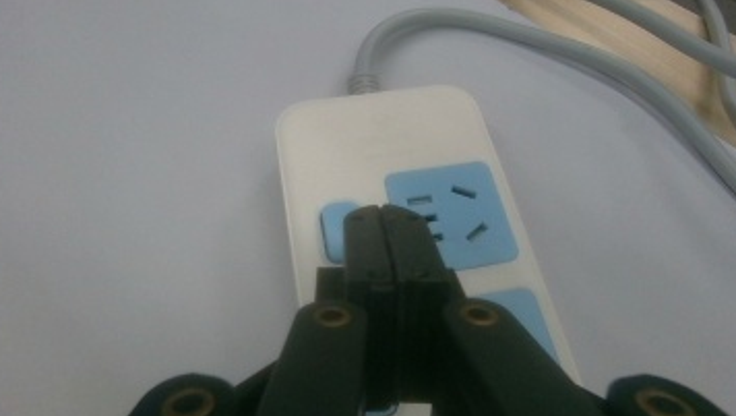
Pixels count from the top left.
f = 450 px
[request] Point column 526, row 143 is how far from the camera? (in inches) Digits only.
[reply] 7.5
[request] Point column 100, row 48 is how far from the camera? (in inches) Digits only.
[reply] 7.6
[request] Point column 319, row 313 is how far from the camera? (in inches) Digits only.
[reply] 2.8
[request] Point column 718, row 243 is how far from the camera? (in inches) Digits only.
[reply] 7.1
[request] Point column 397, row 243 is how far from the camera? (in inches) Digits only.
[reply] 3.5
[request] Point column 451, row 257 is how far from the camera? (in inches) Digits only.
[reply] 5.2
